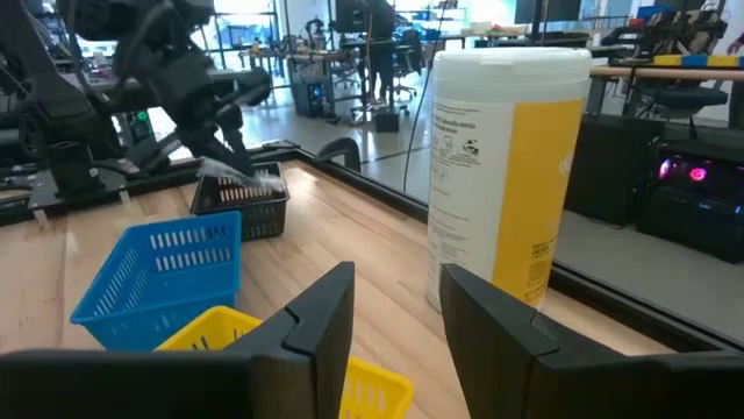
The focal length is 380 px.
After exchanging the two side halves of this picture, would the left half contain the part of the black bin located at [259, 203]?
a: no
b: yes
a
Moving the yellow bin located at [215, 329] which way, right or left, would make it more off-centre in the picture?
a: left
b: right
a
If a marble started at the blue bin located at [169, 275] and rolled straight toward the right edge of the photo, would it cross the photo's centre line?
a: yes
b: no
a
